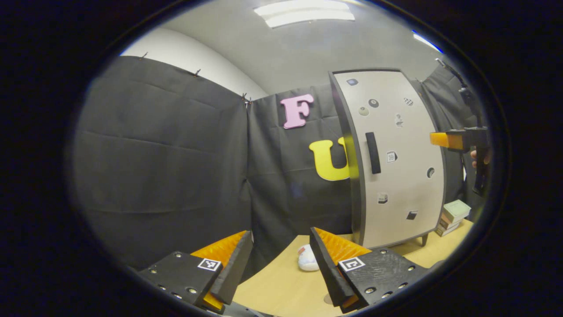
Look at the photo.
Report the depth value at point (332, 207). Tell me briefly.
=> Measured from the camera, point (332, 207) is 91.3 cm away.
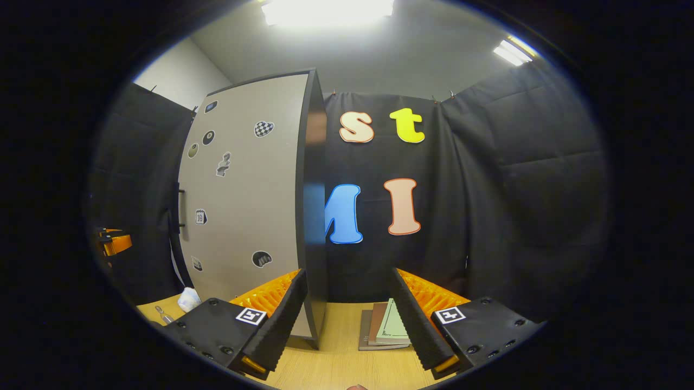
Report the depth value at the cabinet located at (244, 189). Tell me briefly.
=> Measured from the camera, the cabinet located at (244, 189) is 29.3 cm away.
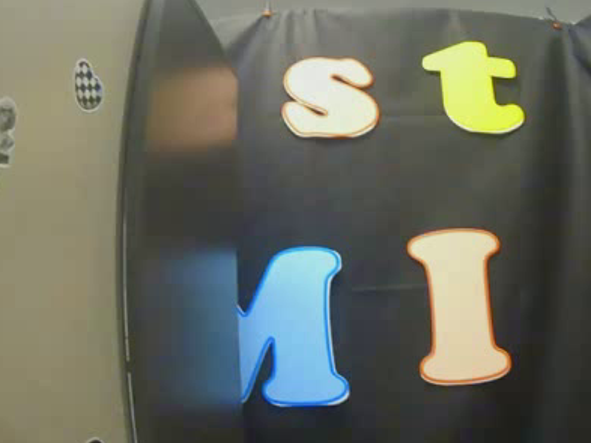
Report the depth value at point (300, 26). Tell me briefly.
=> Measured from the camera, point (300, 26) is 99.4 cm away.
